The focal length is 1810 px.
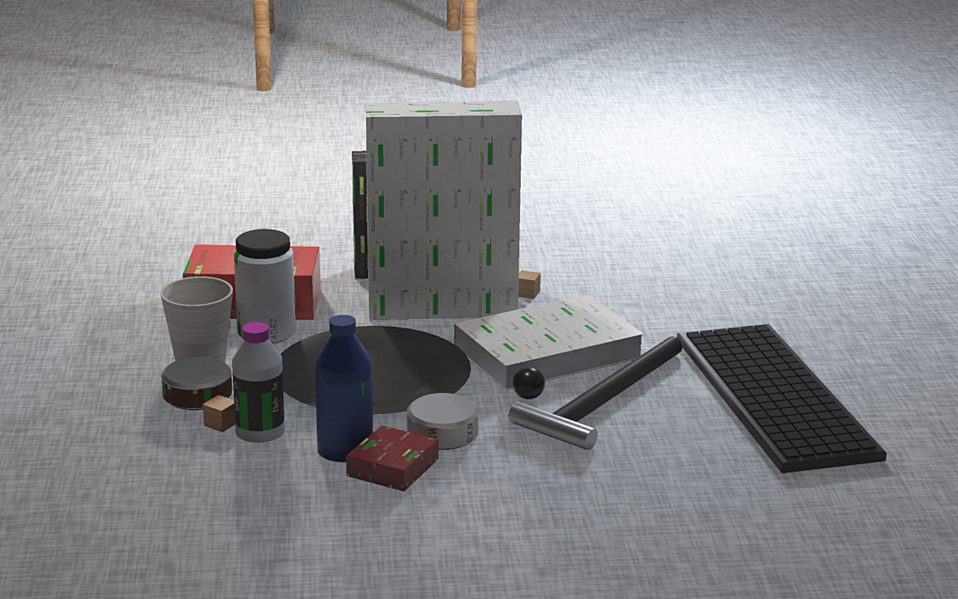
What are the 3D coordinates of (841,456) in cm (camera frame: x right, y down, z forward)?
(41.7, 18.0, 208.2)

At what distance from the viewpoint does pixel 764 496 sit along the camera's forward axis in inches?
79.76

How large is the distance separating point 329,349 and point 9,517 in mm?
394

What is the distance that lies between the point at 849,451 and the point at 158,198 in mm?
1237

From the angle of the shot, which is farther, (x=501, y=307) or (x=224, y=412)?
(x=501, y=307)

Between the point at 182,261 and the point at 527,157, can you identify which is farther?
the point at 527,157

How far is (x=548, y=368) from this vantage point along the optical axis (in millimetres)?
2274

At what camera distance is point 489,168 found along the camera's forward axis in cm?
235.9

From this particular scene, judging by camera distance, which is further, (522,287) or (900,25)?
(900,25)

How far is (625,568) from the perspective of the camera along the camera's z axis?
74.32 inches

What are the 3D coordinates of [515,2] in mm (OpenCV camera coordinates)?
(79, -643, 3921)

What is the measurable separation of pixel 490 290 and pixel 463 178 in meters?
0.17

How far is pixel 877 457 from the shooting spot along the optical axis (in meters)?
2.09

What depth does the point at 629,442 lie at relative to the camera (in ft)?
7.00

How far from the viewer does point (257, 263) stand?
90.99 inches

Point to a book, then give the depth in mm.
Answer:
[548, 340], 2306 mm

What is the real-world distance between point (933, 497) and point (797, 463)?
0.15 meters

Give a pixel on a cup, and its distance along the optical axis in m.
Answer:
(197,316), 2.245 m

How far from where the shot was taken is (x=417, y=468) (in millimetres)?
2043
